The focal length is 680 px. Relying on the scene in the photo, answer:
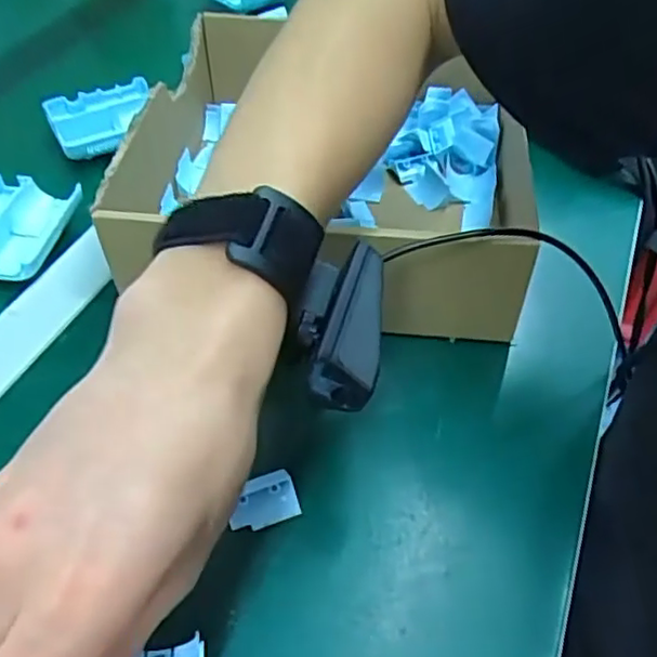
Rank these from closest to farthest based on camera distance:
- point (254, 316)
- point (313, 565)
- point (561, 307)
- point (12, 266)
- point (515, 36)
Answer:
point (254, 316) → point (515, 36) → point (313, 565) → point (561, 307) → point (12, 266)

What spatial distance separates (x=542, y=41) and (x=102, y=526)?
0.23m

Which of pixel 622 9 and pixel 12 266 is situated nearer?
pixel 622 9

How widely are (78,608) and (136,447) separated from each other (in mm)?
45

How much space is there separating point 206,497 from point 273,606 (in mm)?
107

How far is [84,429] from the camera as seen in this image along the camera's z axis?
201 millimetres

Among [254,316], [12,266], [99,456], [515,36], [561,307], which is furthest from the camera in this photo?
[12,266]

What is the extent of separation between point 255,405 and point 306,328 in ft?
0.16

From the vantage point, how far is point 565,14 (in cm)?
24.9

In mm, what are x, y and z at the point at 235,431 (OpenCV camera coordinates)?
(-30, 33, 216)

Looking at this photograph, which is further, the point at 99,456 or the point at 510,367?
the point at 510,367

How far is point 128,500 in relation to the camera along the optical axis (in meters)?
0.19

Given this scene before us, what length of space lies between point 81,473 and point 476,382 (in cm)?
24.1

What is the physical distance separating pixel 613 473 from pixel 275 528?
157 mm

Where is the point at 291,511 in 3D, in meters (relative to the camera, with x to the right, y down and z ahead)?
(-0.017, 0.086, 0.312)

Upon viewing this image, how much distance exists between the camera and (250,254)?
0.23 meters

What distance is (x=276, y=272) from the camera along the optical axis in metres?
0.24

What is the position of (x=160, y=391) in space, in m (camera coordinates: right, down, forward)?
(-0.051, 0.020, 0.210)

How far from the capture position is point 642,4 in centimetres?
23.3

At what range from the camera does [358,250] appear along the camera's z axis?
291 millimetres

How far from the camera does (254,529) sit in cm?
30.7

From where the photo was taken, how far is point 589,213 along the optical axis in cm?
46.5

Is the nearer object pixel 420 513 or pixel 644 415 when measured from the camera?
pixel 644 415
